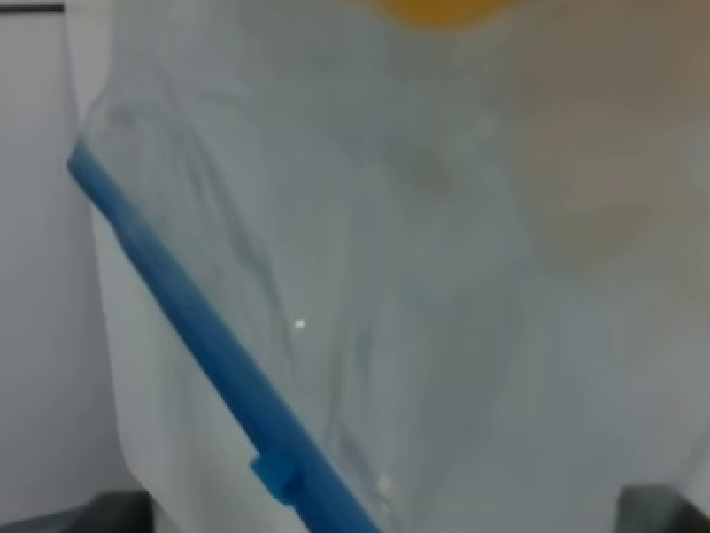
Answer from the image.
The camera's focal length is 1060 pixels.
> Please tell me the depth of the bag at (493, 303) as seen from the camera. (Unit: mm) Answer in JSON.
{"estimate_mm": 282}
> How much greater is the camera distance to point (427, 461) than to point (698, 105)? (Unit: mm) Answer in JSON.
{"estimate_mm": 120}
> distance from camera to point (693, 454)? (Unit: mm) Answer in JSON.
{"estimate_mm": 222}
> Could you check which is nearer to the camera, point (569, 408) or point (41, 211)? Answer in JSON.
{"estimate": "point (569, 408)"}
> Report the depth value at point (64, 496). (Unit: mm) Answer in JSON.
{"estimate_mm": 818}
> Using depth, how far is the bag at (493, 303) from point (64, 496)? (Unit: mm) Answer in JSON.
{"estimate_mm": 618}
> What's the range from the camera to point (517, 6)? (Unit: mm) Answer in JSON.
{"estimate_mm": 251}
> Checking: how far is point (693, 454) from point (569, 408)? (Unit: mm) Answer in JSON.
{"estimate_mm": 41}
